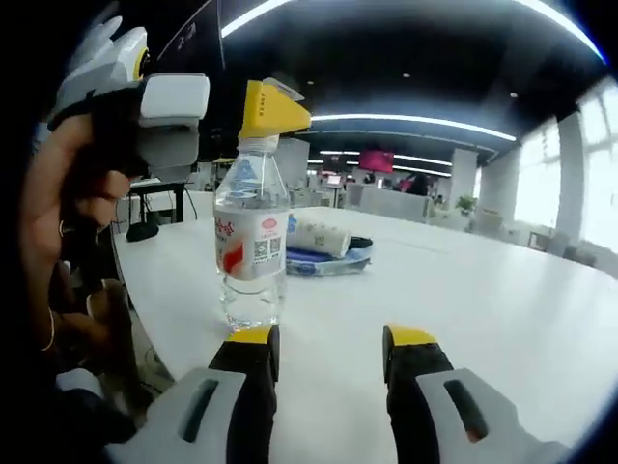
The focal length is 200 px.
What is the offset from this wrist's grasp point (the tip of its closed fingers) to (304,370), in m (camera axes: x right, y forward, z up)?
(-0.029, 0.008, -0.050)

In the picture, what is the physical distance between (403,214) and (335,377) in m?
1.37

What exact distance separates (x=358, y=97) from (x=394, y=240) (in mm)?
3778

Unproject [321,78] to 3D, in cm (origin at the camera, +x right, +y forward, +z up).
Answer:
(-10.5, 277.2, 275.3)

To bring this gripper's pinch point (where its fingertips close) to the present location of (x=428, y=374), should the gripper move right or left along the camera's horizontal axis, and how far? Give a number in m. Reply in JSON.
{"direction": "right", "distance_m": 0.027}

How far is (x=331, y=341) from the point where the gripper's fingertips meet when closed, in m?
0.06

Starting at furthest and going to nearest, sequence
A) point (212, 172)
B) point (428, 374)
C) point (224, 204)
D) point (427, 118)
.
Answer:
point (212, 172), point (427, 118), point (224, 204), point (428, 374)

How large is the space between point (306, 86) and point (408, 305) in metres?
4.07

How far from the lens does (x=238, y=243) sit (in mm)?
126

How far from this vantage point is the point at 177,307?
17.5cm

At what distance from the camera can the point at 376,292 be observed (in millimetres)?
279

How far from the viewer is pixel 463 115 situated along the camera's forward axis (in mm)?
2742

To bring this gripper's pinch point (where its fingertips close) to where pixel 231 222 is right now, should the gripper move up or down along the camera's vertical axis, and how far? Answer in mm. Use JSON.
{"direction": "up", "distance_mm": 65}

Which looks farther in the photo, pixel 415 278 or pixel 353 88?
pixel 353 88

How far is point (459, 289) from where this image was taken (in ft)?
0.96

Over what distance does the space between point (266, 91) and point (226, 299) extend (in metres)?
0.15

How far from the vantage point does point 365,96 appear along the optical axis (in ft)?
10.33

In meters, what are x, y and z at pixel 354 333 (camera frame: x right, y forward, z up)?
(0.028, 0.189, -0.096)

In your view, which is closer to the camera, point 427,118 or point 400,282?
point 400,282

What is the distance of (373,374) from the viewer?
0.14 meters

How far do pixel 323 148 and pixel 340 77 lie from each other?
7.574 ft

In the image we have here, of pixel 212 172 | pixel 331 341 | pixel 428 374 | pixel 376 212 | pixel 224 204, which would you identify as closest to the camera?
pixel 428 374

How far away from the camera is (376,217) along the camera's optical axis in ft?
3.54

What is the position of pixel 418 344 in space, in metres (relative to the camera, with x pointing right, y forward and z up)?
(0.043, 0.079, -0.050)

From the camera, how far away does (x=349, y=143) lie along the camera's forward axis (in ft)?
16.07

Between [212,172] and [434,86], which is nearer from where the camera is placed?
[434,86]

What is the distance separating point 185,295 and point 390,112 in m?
4.51
